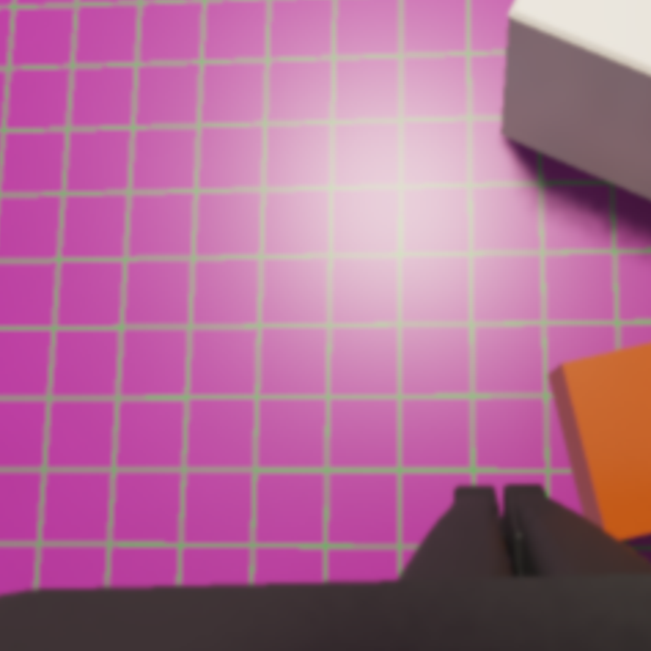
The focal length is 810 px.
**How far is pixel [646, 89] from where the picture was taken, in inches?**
4.5in

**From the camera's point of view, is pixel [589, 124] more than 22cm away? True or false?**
false

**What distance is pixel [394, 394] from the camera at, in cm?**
16.2cm

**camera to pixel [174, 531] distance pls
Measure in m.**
0.167m

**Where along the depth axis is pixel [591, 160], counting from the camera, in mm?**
152mm

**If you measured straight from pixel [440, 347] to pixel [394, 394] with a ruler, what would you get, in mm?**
13mm

